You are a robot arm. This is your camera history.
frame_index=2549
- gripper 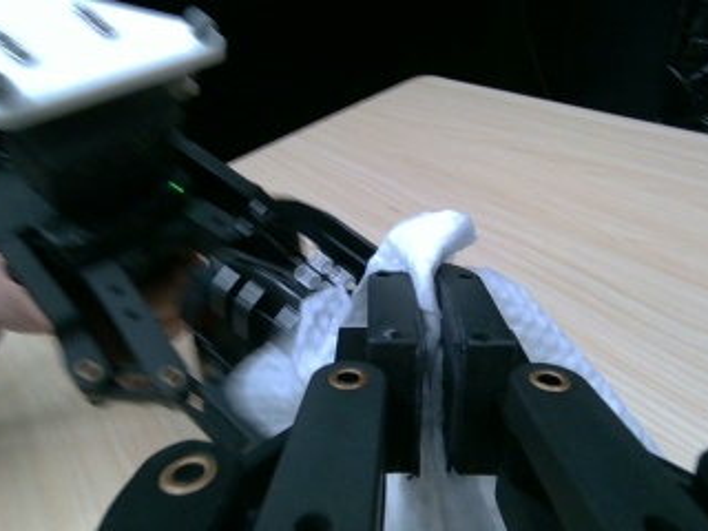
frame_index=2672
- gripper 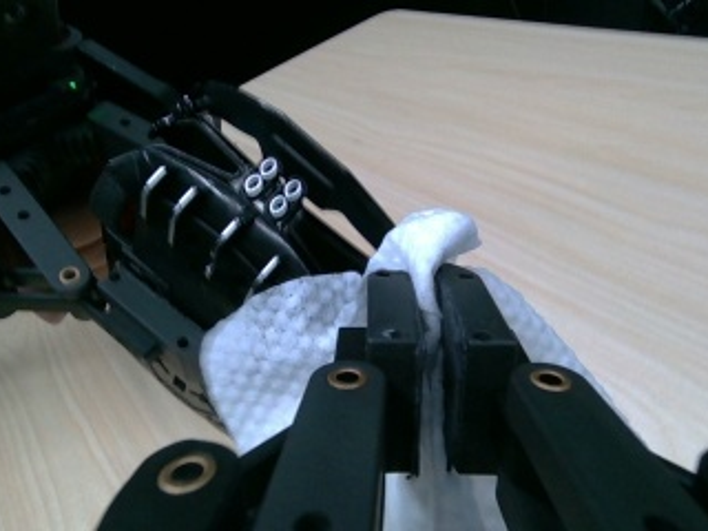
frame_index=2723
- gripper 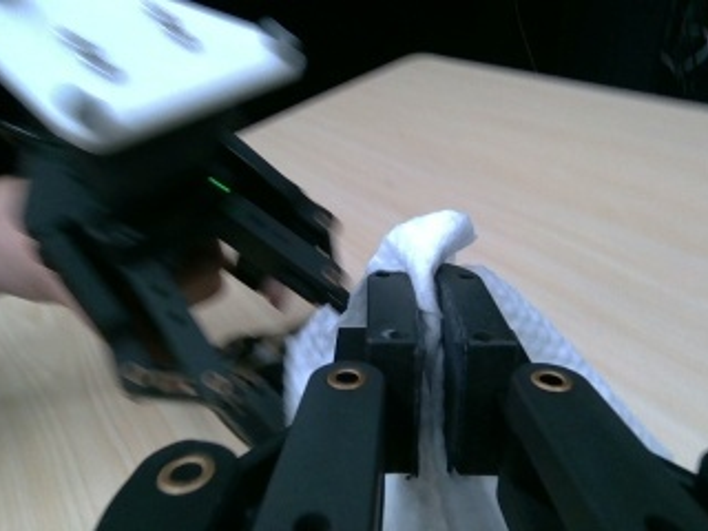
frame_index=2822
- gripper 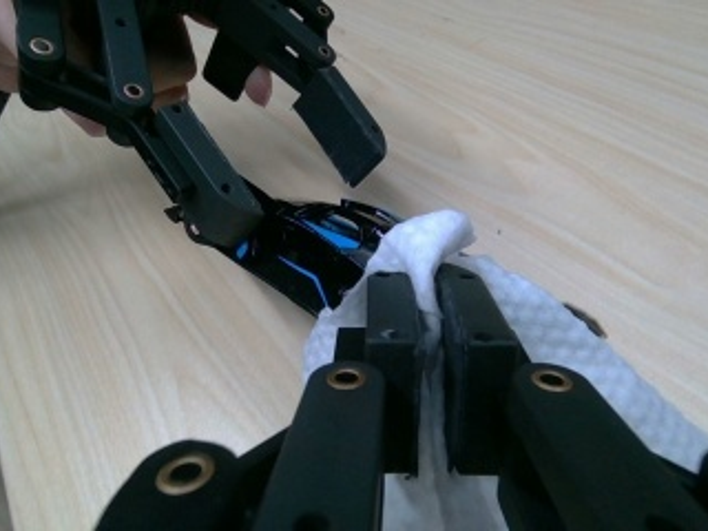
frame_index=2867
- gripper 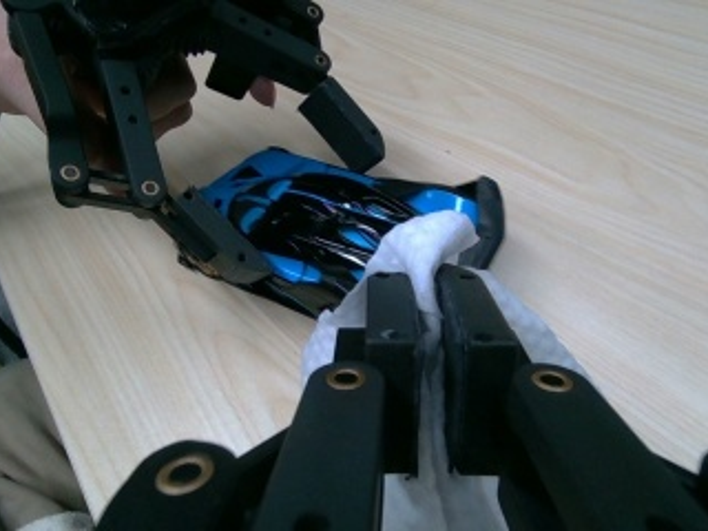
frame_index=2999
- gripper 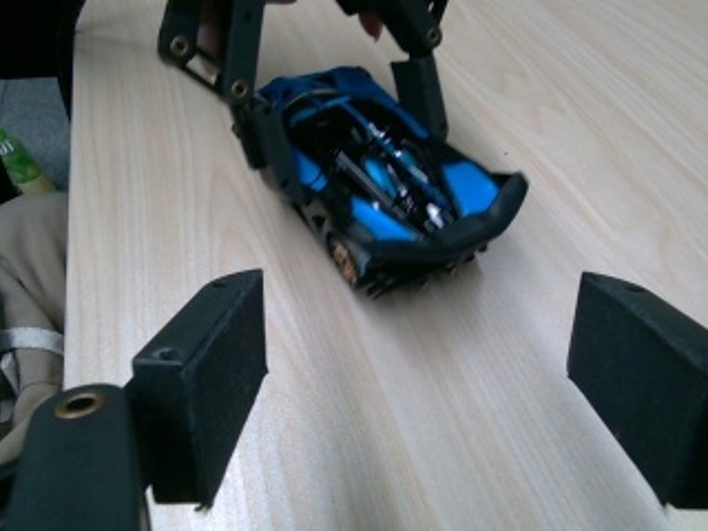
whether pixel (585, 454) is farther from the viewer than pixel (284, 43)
no
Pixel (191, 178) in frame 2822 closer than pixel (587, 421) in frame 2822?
no
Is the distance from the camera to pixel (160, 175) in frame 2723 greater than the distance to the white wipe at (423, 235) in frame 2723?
yes
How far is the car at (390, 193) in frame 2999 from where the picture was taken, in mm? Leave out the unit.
175
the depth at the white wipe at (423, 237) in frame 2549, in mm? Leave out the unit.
114
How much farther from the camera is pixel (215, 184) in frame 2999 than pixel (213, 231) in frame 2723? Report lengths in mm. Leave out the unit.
60
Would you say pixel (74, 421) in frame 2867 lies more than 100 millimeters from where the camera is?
yes
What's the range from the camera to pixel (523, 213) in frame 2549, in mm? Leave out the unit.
379
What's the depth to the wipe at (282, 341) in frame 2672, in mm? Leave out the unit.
101
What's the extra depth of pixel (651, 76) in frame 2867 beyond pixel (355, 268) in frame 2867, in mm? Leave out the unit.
79
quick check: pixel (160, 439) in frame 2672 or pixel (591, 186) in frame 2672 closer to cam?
pixel (160, 439) in frame 2672
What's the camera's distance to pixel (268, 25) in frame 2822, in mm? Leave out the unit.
171
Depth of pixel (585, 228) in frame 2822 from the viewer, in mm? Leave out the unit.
199
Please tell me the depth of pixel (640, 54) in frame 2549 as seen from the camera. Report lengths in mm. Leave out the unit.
1327
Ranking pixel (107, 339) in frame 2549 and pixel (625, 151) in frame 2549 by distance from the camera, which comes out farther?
pixel (625, 151) in frame 2549
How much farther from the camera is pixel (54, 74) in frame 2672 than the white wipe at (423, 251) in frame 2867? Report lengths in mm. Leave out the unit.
42
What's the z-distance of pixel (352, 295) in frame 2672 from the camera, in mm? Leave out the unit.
107
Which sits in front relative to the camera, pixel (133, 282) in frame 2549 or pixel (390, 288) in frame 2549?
pixel (390, 288) in frame 2549
